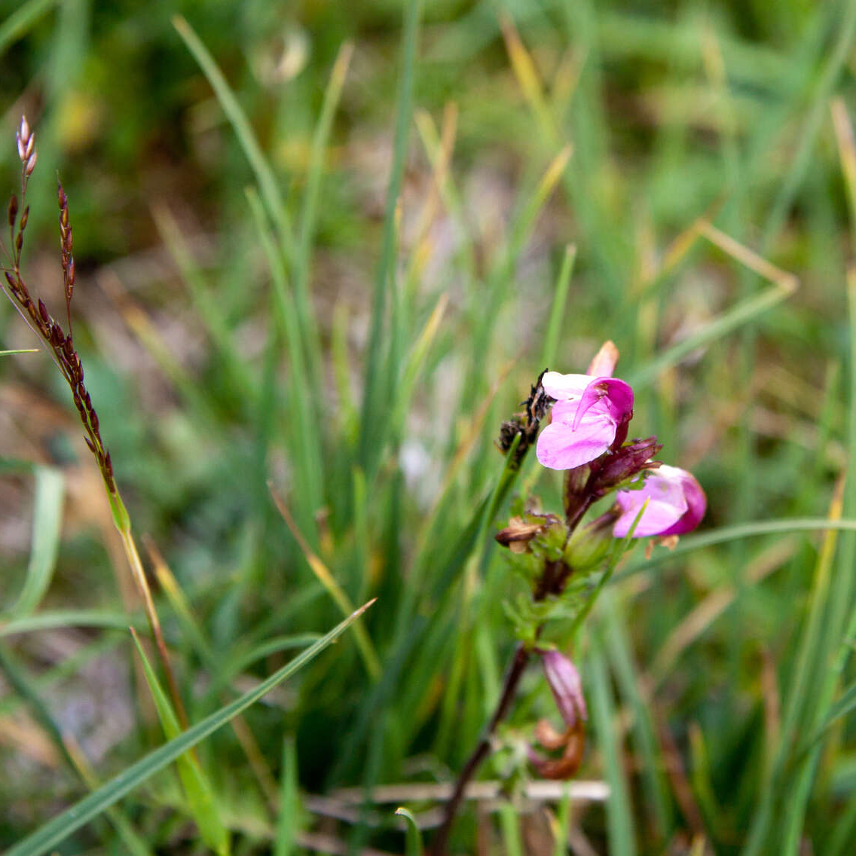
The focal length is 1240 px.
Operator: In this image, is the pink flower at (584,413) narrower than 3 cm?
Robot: Yes
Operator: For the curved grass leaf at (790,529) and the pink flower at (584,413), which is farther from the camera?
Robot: The curved grass leaf
